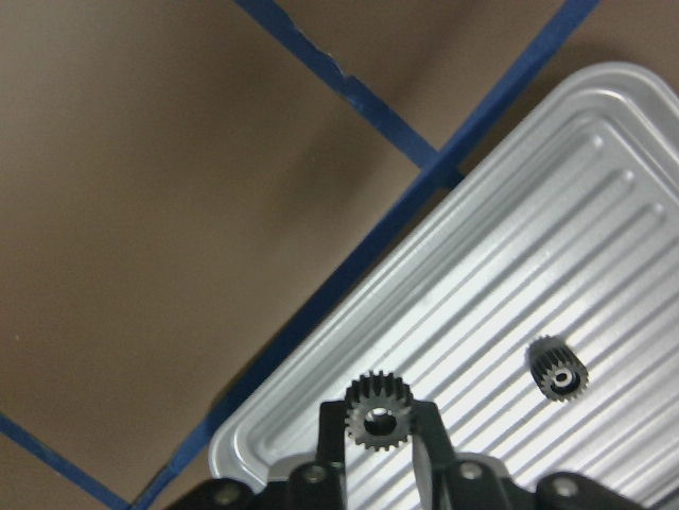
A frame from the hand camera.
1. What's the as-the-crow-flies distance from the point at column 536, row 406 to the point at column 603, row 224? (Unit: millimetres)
89 millimetres
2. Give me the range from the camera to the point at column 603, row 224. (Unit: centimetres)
20.6 centimetres
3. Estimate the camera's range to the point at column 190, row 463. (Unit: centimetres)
25.9 centimetres
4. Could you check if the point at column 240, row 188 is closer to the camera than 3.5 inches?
no
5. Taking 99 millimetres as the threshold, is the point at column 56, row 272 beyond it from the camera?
yes
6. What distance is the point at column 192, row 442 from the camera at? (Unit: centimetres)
25.4 centimetres
